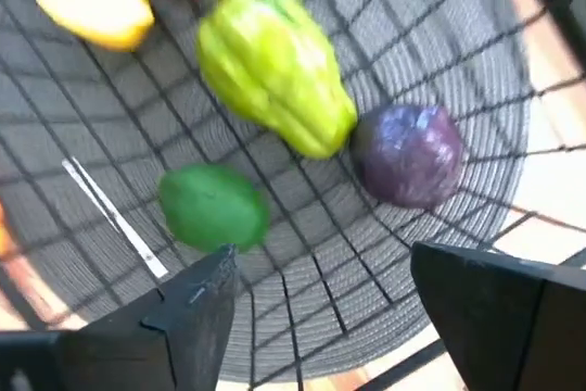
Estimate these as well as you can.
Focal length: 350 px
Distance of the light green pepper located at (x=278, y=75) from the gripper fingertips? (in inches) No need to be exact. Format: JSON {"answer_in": 4}
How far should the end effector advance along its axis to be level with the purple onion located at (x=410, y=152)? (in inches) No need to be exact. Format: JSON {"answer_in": 4}
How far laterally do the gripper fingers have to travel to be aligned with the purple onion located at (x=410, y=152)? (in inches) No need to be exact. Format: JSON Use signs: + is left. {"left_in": -2}
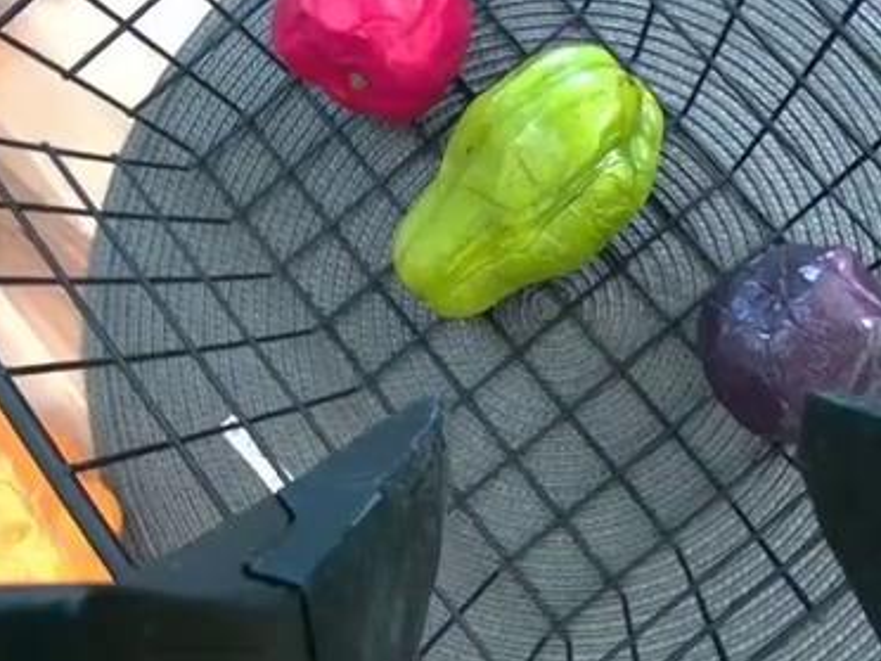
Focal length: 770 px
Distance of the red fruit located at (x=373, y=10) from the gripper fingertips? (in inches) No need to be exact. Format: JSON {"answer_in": 8}
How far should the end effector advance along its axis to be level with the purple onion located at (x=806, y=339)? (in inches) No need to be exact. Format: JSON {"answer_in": 4}
